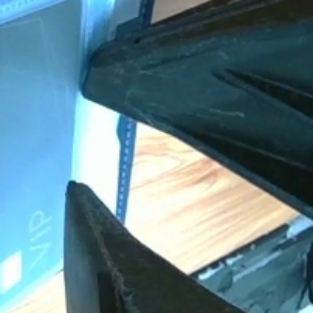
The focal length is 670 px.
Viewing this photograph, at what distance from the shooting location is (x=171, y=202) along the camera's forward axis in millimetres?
280

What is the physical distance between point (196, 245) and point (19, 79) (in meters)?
0.18

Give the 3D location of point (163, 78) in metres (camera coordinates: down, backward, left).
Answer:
(-0.020, -0.176, -0.001)

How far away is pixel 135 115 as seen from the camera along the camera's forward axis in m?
0.19

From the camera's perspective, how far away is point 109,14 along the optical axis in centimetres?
18.4

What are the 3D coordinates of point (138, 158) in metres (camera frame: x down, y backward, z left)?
(0.001, -0.243, 0.007)

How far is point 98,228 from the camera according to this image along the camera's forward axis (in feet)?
0.37

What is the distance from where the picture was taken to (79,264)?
0.11 metres

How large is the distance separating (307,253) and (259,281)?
0.185 ft

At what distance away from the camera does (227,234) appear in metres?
0.34

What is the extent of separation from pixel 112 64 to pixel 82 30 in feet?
0.04

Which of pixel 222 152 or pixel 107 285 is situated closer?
pixel 107 285

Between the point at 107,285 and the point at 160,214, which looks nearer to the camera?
the point at 107,285

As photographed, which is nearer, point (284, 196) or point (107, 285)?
point (107, 285)

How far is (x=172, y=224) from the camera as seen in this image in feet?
0.96

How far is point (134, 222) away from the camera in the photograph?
26.4 cm
